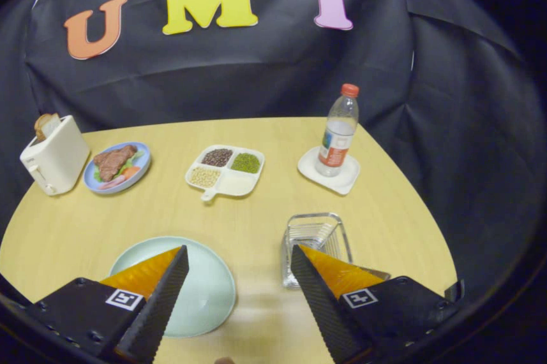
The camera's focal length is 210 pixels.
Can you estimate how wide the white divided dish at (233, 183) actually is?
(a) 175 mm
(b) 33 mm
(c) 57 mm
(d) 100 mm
(a) 175 mm
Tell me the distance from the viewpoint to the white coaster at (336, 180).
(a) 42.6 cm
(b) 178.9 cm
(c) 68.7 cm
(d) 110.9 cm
(a) 42.6 cm
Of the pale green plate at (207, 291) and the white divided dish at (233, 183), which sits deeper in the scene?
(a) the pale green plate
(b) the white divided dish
(b) the white divided dish
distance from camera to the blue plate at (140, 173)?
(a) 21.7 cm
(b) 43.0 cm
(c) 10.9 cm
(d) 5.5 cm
(b) 43.0 cm
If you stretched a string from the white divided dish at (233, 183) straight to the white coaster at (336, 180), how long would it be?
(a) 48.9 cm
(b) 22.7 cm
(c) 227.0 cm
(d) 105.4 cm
(b) 22.7 cm
